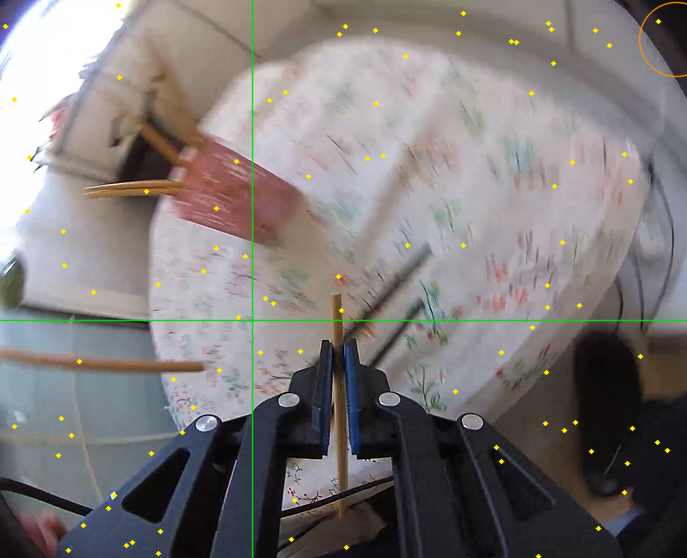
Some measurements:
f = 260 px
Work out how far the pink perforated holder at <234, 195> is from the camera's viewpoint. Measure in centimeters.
Approximately 21 cm.
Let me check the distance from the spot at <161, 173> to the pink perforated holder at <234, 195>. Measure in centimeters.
Approximately 92 cm.
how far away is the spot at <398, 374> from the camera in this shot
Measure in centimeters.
Approximately 18 cm.
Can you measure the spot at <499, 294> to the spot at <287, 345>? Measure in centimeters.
Approximately 18 cm.
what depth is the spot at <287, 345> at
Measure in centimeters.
Approximately 24 cm.
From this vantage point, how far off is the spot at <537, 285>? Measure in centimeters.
Approximately 14 cm.
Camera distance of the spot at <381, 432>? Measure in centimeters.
Approximately 7 cm.
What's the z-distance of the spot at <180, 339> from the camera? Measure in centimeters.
Approximately 35 cm.
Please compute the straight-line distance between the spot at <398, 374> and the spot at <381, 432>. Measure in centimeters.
Approximately 11 cm.
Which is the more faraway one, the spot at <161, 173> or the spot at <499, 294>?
The spot at <161, 173>.
